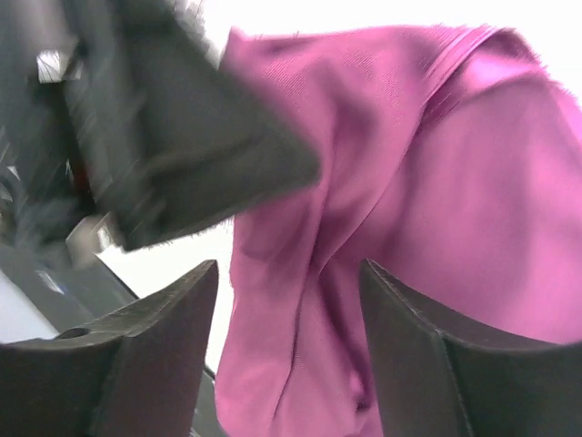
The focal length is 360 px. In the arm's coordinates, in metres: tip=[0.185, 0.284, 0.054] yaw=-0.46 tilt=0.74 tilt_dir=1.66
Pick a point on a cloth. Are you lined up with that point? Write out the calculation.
Cloth: at (469, 214)
Where the gripper would land, going straight down: (307, 253)
Offset right in the picture ~ 0.066 m
Offset up in the picture ~ 0.022 m
Picture right, in the arm's axes = (cos(yaw), sin(yaw)) = (cos(-0.46), sin(-0.46)) = (0.896, -0.444)
Picture up, in the arm's axes = (-sin(yaw), cos(yaw)) = (0.444, 0.896)
Move = offset right * picture right + offset up * picture up = 0.066 * (0.896, -0.444) + 0.022 * (0.444, 0.896) = (0.069, -0.010) m
Goal = tip + move = (0.185, 0.284) + (0.069, -0.010) = (0.254, 0.274) m
Length of the move = sqrt(0.069**2 + (-0.010)**2) = 0.070 m
Lined up (within 0.02 m)? 0.070 >= 0.02, so no
